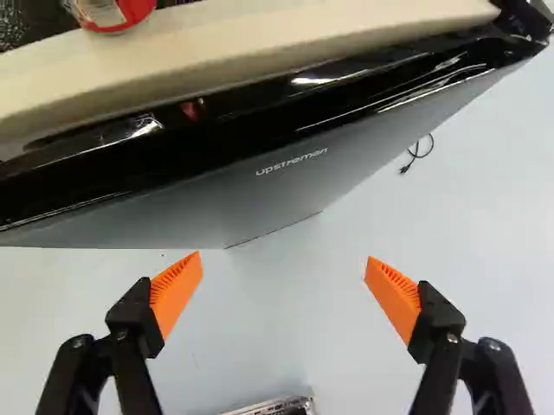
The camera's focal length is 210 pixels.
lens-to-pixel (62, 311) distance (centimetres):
75
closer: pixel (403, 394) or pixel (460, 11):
pixel (460, 11)
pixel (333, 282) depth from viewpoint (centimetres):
91
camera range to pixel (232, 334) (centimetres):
82
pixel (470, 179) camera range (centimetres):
104
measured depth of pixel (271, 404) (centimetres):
76
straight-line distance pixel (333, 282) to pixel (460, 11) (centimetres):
88
